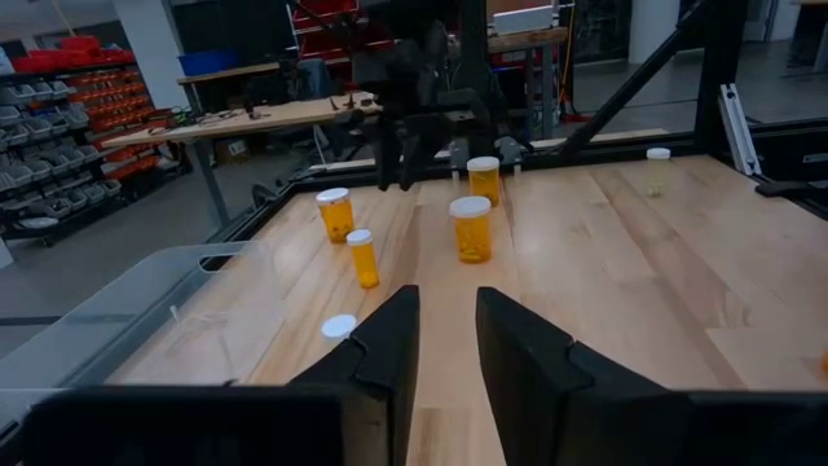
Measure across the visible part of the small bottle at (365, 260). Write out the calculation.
Real size ≈ 6.8 cm
Opposite edges: (357, 229), (373, 287)
Size in pixels = sqrt((373 - 357)^2 + (287 - 229)^2) = 60 px
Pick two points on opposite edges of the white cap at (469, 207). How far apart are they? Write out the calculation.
Real size ≈ 4.4 cm
Opposite edges: (450, 207), (490, 207)
Size in pixels = 490 - 450 = 40 px
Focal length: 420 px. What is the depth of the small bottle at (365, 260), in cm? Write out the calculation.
Depth = focal length * real size / size in pixels = 420 * 6.8 / 60 = 47.6 cm
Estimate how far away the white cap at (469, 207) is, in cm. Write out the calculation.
Depth = focal length * real size / size in pixels = 420 * 4.4 / 40 = 46.2 cm
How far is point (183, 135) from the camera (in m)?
2.241
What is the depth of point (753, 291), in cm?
36.8
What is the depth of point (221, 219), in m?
2.684
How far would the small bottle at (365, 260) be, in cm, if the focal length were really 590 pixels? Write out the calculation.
Depth = focal length * real size / size in pixels = 590 * 6.8 / 60 = 66.9 cm
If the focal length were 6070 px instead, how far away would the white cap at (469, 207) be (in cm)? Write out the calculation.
Depth = focal length * real size / size in pixels = 6070 * 4.4 / 40 = 667.7 cm
